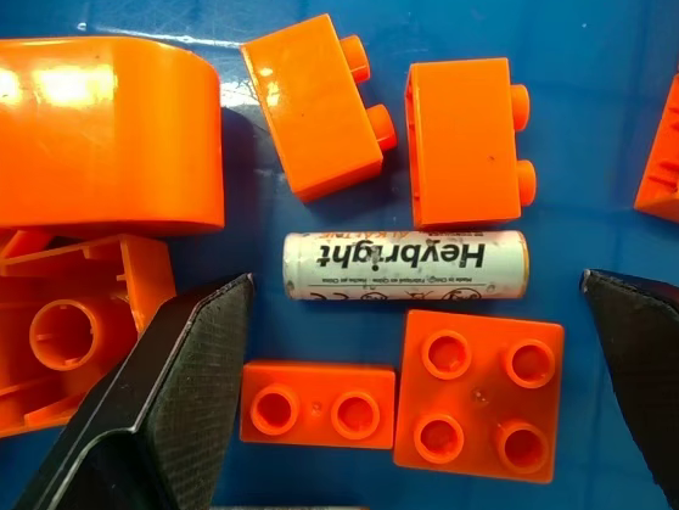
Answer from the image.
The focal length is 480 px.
<question>For this image, determine the depth of pixel (248, 100). Answer in centimeters.</question>
<answer>11 centimeters.</answer>
<question>Tell me the distance from the viewpoint to the white battery at (404, 267). Answer in centimeters.</question>
<answer>10 centimeters.</answer>
<question>Estimate the distance from the camera to pixel (117, 270). Answer in centimeters.</question>
<answer>9 centimeters.</answer>
<question>Looking at this photo, what's the depth of pixel (546, 300)? Answer in centimeters.</question>
<answer>11 centimeters.</answer>
<question>Estimate how far from the lens pixel (392, 218) is. Answer in centimeters.</question>
<answer>11 centimeters.</answer>
